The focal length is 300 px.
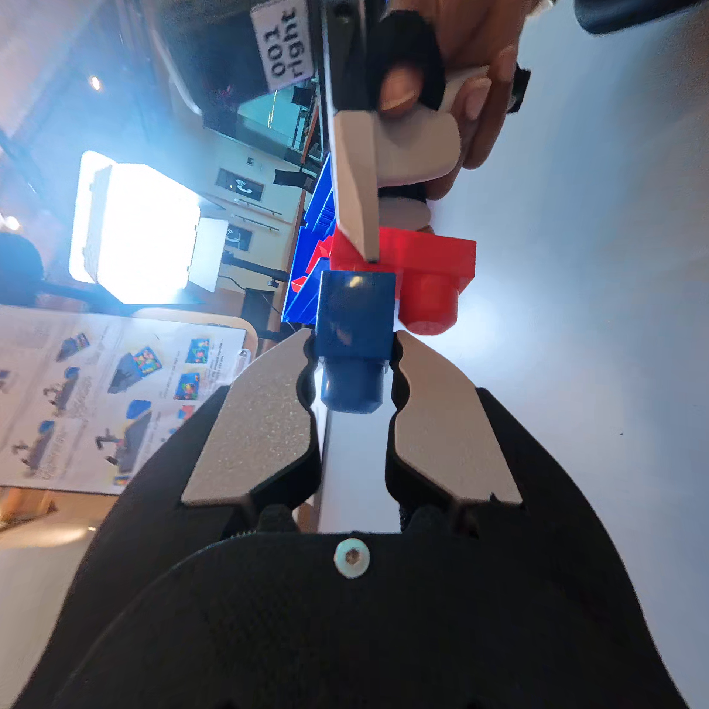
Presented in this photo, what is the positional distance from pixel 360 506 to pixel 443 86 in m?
0.354

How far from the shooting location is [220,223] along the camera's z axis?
723mm

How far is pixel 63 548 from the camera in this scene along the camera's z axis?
312.3 cm

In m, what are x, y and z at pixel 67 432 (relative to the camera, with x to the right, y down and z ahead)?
(-0.440, 0.120, 0.456)

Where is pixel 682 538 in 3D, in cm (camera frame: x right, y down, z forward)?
(11.8, 6.6, 10.7)

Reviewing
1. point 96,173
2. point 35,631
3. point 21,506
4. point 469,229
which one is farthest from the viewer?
point 21,506

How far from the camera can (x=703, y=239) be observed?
0.119 meters

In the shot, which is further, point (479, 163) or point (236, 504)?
point (479, 163)

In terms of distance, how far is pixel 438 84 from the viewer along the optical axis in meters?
0.129

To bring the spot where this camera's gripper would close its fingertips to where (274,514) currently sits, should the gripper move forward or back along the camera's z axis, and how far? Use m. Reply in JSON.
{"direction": "back", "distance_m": 0.085}

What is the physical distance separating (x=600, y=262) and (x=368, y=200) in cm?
12.7

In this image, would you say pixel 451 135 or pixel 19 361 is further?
pixel 19 361

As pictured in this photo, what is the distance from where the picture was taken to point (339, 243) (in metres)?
0.128

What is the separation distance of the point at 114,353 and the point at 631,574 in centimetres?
65.2

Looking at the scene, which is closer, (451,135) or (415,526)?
(415,526)

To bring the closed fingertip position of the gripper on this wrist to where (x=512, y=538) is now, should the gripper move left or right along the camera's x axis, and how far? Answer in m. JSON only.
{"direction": "right", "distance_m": 0.030}

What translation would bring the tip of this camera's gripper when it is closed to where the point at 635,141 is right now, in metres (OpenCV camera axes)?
(0.141, -0.097, 0.004)

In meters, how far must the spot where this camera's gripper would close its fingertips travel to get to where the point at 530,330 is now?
0.115

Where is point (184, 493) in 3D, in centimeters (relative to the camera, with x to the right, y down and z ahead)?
(-3.6, 3.0, 6.3)

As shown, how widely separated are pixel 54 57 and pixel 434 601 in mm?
5215

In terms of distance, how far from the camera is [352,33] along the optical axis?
0.113 metres

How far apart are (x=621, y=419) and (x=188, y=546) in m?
0.167

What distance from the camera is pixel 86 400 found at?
474mm

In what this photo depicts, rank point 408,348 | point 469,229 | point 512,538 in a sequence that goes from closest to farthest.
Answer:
point 512,538 → point 408,348 → point 469,229

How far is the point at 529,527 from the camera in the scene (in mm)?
58

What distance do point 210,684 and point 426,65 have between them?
188mm

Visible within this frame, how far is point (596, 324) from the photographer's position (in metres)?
0.149
